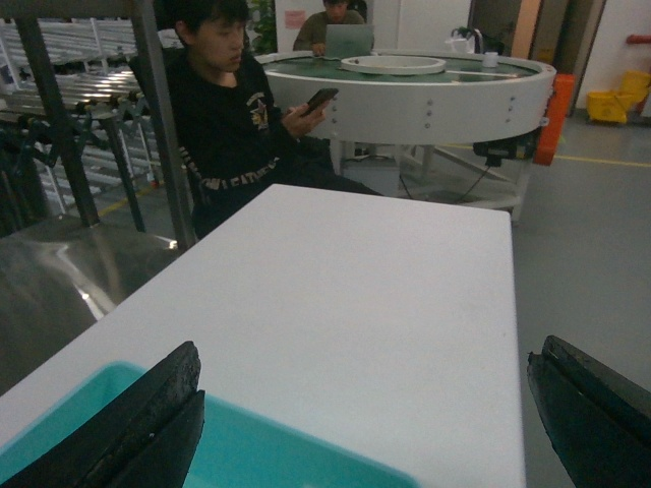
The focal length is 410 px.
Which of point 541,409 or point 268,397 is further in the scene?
point 268,397

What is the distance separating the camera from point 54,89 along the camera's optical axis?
3.572 feet

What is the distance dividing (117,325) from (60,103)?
36.63 inches

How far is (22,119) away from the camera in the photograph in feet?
4.280

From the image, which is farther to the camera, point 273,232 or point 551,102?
point 551,102

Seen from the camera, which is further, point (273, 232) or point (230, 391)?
point (273, 232)

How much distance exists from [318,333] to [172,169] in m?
0.747

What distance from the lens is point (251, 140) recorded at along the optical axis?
127.2 centimetres

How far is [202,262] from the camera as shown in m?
0.619

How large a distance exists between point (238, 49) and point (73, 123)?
0.725 m

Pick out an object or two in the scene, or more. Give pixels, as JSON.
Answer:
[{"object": "steel shelf", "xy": [61, 71]}, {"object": "blue box", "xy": [255, 447]}]

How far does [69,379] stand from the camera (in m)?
0.419

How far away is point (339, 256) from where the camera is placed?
0.627 metres

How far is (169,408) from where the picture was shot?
84 millimetres

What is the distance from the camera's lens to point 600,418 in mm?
82

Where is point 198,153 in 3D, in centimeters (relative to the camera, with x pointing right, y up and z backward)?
(-38.7, 29.0, -117.2)

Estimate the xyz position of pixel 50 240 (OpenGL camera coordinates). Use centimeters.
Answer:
(-85.0, 4.3, -122.7)

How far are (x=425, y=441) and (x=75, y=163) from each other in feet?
4.095
